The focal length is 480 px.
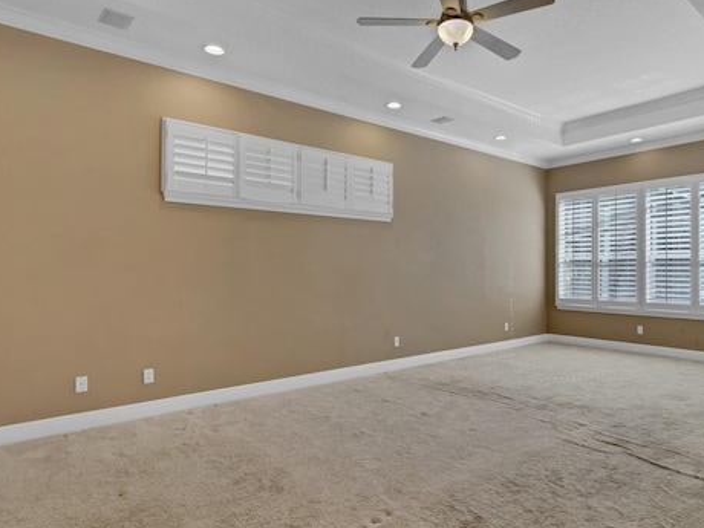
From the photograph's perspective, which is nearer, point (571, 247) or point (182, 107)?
point (182, 107)

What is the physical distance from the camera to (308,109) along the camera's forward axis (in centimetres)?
508

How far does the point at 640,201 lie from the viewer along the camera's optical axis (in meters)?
6.43

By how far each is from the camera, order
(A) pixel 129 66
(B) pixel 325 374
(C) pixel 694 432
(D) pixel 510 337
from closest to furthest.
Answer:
1. (C) pixel 694 432
2. (A) pixel 129 66
3. (B) pixel 325 374
4. (D) pixel 510 337

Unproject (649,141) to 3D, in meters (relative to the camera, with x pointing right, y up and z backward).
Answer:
(4.16, 1.71, -6.26)

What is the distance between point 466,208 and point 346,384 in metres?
3.02

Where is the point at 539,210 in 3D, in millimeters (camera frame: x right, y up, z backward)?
(3092, 879, -7549)

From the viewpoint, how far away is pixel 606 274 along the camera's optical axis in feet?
22.4

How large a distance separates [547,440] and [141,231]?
11.5 feet

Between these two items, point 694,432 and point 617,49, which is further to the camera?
point 617,49

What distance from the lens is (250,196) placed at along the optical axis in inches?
182

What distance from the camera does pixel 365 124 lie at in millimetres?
5531

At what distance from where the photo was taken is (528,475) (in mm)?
2658

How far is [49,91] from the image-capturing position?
3746mm

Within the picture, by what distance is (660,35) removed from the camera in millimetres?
3888

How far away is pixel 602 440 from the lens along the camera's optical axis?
316cm

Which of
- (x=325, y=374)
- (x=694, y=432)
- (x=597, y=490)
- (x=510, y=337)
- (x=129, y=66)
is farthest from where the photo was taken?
(x=510, y=337)

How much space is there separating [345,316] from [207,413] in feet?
5.80

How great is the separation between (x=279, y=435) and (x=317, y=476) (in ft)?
2.60

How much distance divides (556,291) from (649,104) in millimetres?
3119

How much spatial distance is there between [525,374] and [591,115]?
364cm

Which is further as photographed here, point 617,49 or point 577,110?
point 577,110

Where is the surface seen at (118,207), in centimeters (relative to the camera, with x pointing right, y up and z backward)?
(-181, 44, -401)
